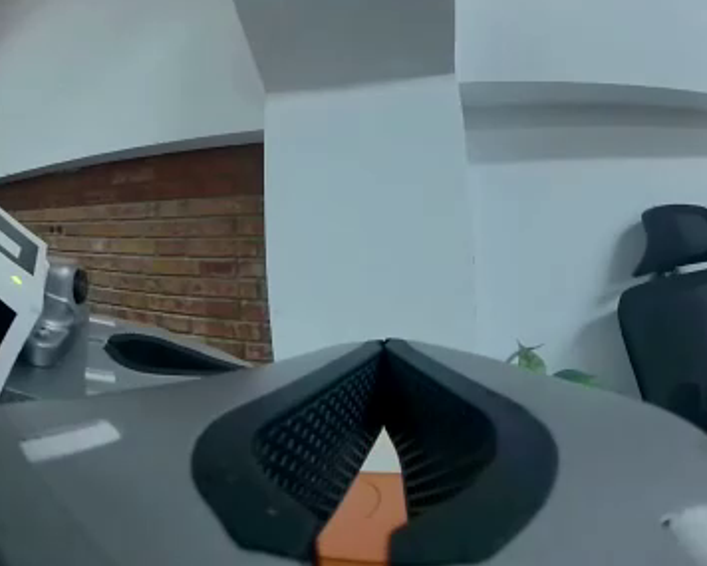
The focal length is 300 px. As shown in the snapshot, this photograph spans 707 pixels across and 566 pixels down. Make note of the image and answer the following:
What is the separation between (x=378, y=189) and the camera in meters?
0.537

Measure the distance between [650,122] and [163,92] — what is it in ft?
4.535

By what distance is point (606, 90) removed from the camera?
0.443 m

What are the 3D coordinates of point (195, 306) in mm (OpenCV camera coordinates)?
(-474, 88, 892)

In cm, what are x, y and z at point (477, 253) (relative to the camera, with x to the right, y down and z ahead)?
(30.3, -6.4, 69.9)

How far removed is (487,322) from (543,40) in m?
0.687

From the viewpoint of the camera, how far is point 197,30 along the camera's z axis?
1.936ft

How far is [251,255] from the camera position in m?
0.822

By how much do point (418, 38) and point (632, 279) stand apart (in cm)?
82.1

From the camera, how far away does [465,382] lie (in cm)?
8.0

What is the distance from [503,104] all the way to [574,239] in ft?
1.295

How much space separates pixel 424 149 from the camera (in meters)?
0.504

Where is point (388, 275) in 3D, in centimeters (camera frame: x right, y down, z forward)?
(6.5, -1.4, 56.6)

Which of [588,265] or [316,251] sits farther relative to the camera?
[588,265]

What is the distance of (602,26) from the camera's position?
37.7 centimetres

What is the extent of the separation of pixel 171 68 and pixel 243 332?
0.766 m

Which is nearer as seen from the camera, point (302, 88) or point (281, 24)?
point (281, 24)

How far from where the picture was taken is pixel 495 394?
0.071m

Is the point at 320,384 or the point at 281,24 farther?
the point at 281,24

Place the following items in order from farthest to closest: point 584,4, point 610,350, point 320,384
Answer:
point 610,350, point 584,4, point 320,384

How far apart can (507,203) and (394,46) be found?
45.7 cm

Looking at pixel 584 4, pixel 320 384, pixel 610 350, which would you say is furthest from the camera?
pixel 610 350

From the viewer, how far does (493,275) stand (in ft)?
2.304
